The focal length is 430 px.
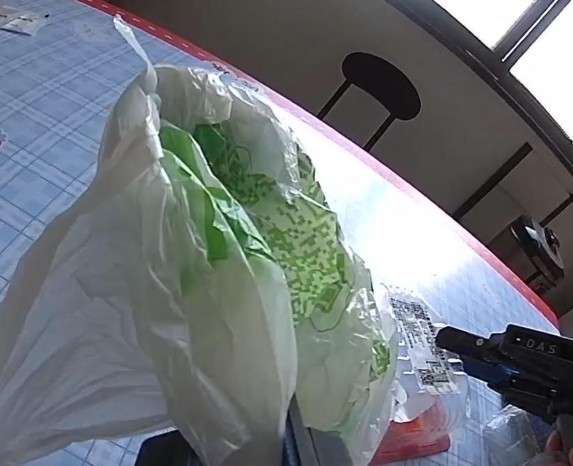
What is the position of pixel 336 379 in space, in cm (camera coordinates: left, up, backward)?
(-1.5, -4.3, -12.2)

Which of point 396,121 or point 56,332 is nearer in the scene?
point 56,332

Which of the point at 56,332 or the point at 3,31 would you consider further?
the point at 3,31

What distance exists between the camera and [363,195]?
1.736ft

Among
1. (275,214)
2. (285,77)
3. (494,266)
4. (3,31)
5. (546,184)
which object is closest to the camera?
(275,214)

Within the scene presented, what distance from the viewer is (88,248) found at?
93mm

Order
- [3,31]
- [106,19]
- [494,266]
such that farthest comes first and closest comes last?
[494,266] → [106,19] → [3,31]

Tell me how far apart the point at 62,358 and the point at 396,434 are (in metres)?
0.257

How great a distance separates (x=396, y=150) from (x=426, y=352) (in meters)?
1.265

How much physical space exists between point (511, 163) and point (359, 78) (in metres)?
0.711

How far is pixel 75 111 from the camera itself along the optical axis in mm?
345

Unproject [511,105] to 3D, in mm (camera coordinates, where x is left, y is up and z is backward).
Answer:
(-776, 459, -1302)

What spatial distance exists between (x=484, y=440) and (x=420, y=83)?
118.6cm

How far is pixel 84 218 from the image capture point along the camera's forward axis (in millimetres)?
95

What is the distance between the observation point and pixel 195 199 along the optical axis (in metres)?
0.097

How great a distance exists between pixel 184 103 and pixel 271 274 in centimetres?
6.6

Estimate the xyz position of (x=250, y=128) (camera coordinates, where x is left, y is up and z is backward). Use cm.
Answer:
(1.1, 3.4, -13.7)

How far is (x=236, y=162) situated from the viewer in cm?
13.4

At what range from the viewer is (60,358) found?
8.9 cm

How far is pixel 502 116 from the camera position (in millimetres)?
1334

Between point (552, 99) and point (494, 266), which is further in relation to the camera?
point (552, 99)

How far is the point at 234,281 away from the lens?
3.64 inches

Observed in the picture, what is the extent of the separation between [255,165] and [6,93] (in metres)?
0.313
